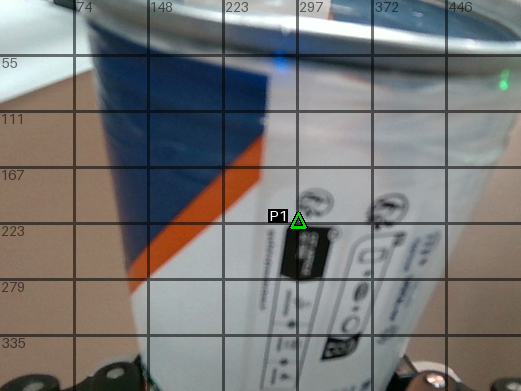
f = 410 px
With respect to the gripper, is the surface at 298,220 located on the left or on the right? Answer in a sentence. With the gripper as reference, the surface at 298,220 sits to the right.
